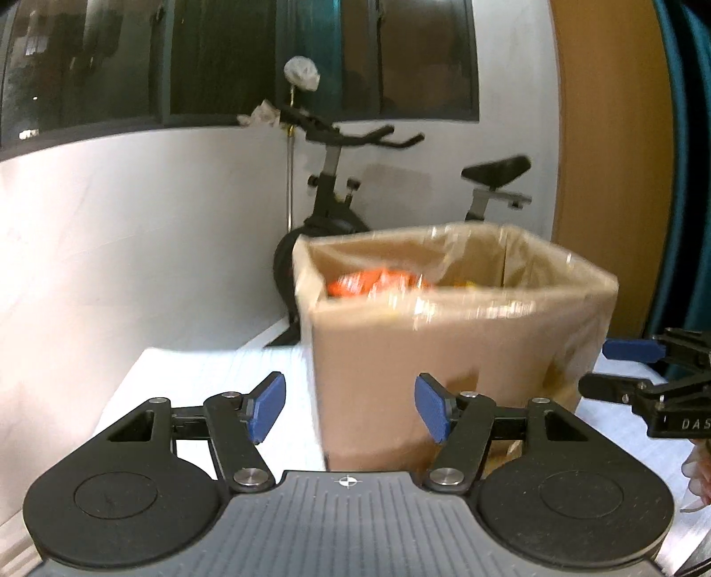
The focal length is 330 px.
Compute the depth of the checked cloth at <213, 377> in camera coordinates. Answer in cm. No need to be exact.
51 centimetres
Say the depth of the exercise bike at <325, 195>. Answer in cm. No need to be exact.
130 centimetres
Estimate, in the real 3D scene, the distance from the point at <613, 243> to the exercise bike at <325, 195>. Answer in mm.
1048 millimetres
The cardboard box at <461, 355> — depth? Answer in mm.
234 millimetres
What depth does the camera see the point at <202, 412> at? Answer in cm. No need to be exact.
9 centimetres
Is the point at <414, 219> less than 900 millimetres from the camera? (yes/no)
no
